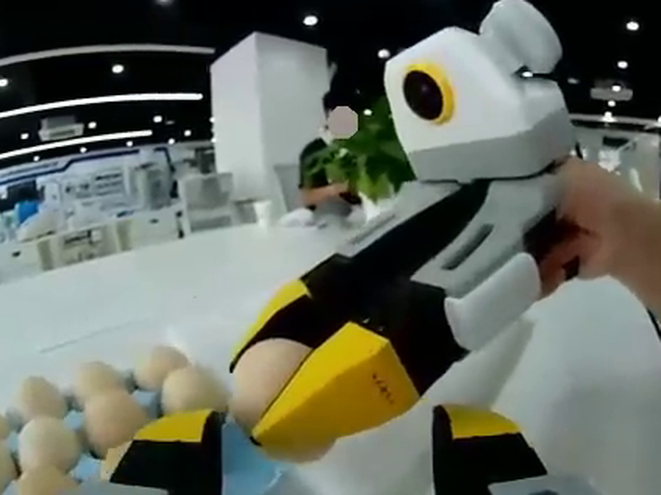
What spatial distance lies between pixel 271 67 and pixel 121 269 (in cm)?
327.4

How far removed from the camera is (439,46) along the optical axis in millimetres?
106

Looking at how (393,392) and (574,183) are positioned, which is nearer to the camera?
(393,392)

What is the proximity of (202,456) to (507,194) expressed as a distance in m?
0.13

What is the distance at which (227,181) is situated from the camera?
302.3cm

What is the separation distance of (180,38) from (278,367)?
170.69 inches

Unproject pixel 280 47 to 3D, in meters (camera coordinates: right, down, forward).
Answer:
(-0.551, -2.294, 3.277)

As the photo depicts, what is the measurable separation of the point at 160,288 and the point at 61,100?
201.35 inches

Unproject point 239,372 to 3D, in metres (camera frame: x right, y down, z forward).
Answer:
(-0.032, 0.045, 0.110)

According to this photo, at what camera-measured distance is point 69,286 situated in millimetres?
533

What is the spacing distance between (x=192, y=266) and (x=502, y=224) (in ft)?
2.10

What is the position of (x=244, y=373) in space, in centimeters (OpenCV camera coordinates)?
(-3.0, 4.4, 10.8)

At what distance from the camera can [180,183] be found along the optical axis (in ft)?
8.96

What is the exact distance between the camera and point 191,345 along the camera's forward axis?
243 millimetres

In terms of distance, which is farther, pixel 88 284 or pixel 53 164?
pixel 53 164

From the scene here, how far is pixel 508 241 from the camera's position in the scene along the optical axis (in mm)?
91

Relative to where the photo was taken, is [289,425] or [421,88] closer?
[289,425]

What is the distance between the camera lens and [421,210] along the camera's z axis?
0.482 ft

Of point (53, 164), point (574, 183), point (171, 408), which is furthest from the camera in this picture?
point (53, 164)

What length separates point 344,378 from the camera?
3.23 inches

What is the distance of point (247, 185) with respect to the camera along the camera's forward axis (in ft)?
11.47

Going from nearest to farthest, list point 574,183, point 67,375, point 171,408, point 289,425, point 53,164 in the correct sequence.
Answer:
point 289,425
point 574,183
point 171,408
point 67,375
point 53,164
